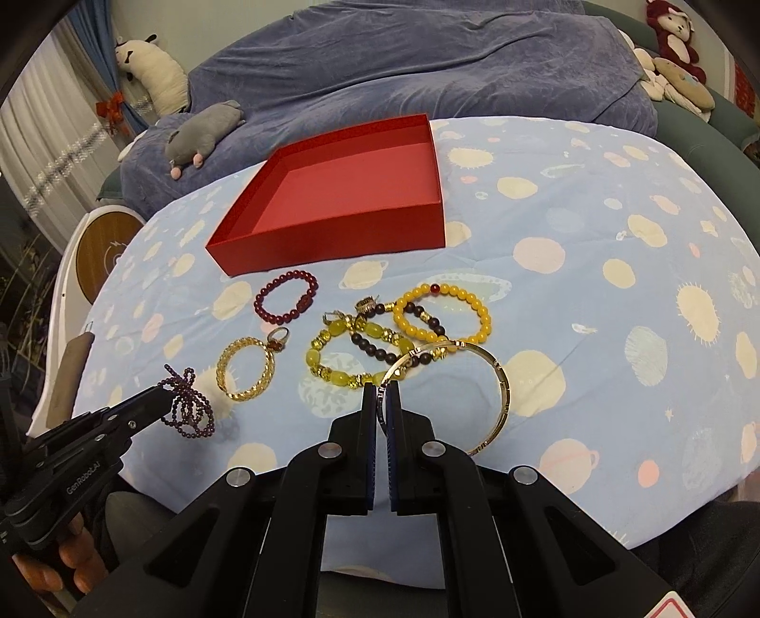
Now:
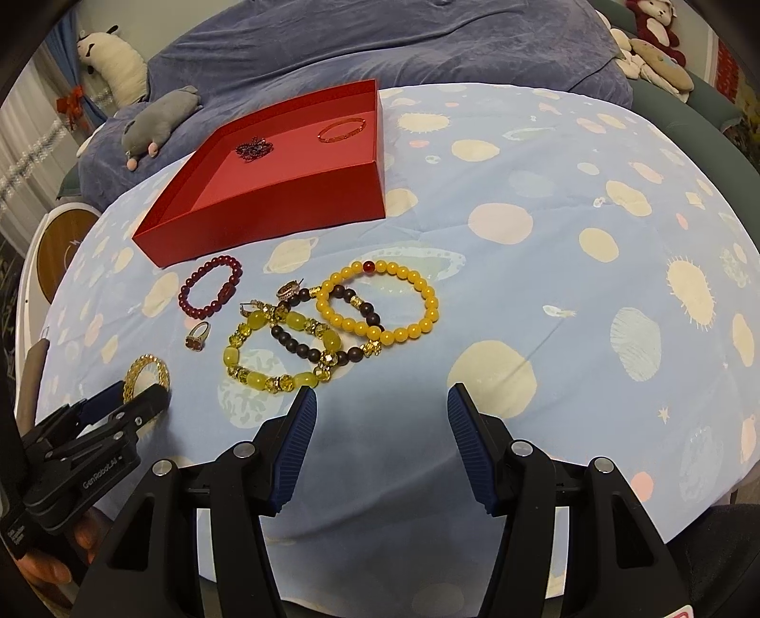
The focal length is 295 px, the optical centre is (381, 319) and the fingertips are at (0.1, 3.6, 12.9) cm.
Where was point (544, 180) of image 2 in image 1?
[575, 216]
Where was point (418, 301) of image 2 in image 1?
[475, 318]
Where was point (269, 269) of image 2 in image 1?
[344, 285]
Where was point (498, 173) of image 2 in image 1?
[536, 210]
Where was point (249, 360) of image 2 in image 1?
[329, 361]
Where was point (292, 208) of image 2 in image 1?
[363, 236]
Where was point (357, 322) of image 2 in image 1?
[428, 332]
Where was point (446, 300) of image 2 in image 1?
[497, 318]
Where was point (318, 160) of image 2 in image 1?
[386, 195]
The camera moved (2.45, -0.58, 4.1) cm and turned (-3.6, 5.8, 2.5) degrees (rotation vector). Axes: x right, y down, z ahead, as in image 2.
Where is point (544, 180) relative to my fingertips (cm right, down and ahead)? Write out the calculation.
In image 1: (575, 216)
Lens distortion: too large to triangulate
Depth by eye ≈ 20.6 cm
Right of the camera ≈ 14.1 cm
Down from the camera ≈ -12.0 cm
Offset = (right, down, depth) - fingertips = (14.1, -12.0, 20.6) - (0.1, 3.6, 12.9) = (14.0, -15.6, 7.7) cm
Between the fingers? no
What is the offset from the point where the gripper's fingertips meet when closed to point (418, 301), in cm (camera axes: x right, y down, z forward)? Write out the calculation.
In image 1: (475, 318)
Lens distortion: too large to triangulate
Depth by eye ≈ 16.9 cm
Right of the camera = (x - centre x) · depth / focal length = (418 - 381) · 16.9 / 295 = 2.1 cm
Down from the camera = (y - centre y) · depth / focal length = (301 - 319) · 16.9 / 295 = -1.0 cm
Offset = (right, down, depth) - fingertips = (2.1, -1.0, 16.9) - (0.1, 3.6, 12.9) = (2.0, -4.6, 4.0) cm
Between the fingers? no
